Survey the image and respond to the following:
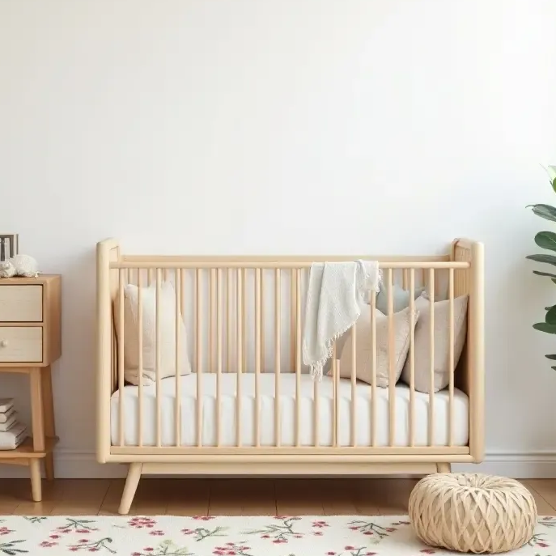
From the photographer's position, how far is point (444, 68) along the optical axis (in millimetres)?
3522

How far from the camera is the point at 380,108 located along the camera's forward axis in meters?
3.52

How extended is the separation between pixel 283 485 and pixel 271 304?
25.0 inches

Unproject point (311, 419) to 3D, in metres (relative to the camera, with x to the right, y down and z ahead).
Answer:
(0.11, 0.44, 3.08)

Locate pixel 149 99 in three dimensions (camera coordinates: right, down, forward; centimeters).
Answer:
(-46, -64, 349)

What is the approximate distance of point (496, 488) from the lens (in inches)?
106

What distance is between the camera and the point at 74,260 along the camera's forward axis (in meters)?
3.51

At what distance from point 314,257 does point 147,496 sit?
38.9 inches

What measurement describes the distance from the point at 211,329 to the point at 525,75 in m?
1.45

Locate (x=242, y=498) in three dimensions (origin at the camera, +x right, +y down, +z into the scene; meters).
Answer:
(-0.12, 0.73, 3.29)

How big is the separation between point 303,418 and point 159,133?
1.15 metres

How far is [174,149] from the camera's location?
3502 mm

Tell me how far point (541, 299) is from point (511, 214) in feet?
1.06

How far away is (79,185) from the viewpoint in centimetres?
350

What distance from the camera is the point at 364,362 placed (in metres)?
3.21

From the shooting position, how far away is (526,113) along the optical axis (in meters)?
3.55

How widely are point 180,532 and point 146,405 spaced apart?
42 centimetres

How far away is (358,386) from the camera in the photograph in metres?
3.17
